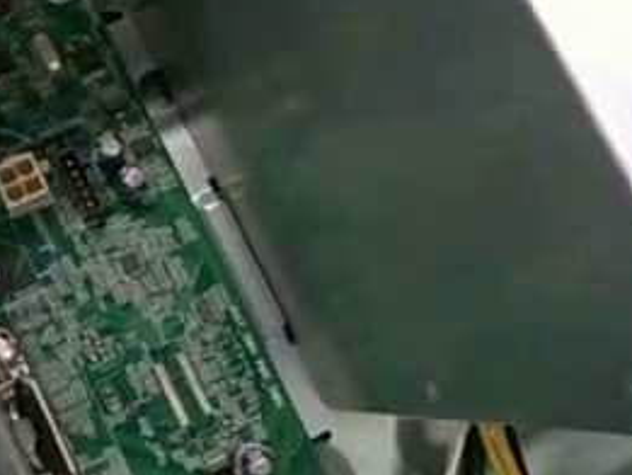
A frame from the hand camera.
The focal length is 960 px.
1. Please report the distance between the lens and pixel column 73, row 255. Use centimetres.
Somewhere near 21.3 centimetres.
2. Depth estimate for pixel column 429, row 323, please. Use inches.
5.8 inches or so.
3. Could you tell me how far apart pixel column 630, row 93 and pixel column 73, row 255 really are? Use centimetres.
~15.0 centimetres
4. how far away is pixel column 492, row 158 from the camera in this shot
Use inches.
Maybe 4.2 inches.
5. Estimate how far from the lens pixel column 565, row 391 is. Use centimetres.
The depth is 11.7 centimetres.
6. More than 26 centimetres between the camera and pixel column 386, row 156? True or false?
false
